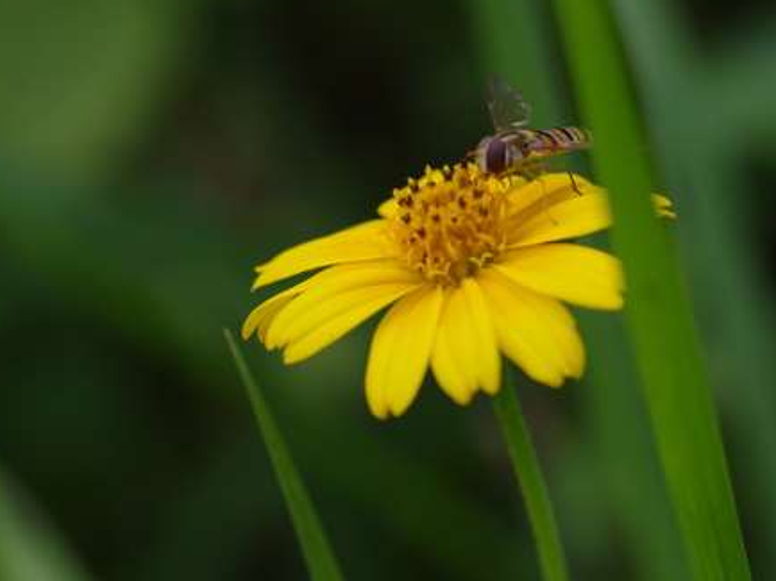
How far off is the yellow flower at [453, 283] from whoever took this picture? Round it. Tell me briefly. I'd say 11 centimetres.
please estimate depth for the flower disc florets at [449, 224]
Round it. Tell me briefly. Roughly 12 centimetres from the viewpoint.
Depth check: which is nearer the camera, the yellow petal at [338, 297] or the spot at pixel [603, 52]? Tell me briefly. The nearer one is the spot at pixel [603, 52].
